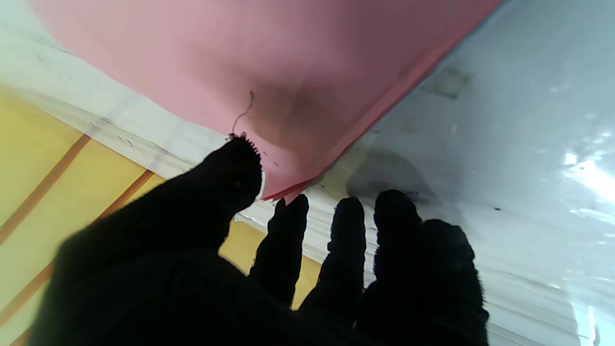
1. depth of the point at x=363, y=30
approximately 65 millimetres
2. depth of the point at x=502, y=175
approximately 88 millimetres
3. depth of the point at x=112, y=38
approximately 115 millimetres
4. depth of the point at x=480, y=62
approximately 62 millimetres
5. depth of the point at x=245, y=252
approximately 384 millimetres
6. depth of the point at x=570, y=196
approximately 83 millimetres
7. quick q: the point at x=515, y=318 under 120 millimetres from the cam?
no
